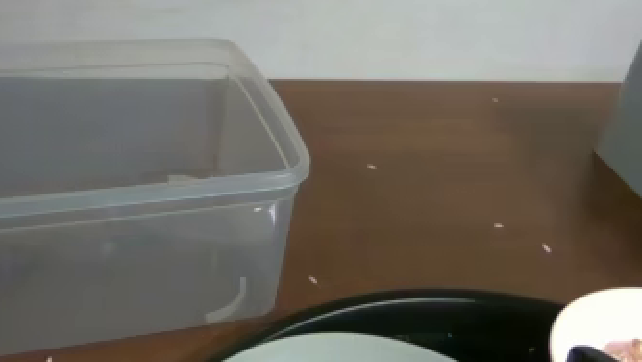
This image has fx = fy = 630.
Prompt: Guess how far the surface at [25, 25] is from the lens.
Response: approx. 0.549 m

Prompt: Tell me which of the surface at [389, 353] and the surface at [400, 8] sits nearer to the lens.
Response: the surface at [389, 353]

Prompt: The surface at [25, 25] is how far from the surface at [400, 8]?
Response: approx. 0.357 m

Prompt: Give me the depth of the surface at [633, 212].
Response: approx. 0.486 m

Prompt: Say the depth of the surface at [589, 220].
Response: approx. 0.470 m

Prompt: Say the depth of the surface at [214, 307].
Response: approx. 0.327 m

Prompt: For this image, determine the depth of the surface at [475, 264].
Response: approx. 0.409 m

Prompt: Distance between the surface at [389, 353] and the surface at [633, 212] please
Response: approx. 0.274 m

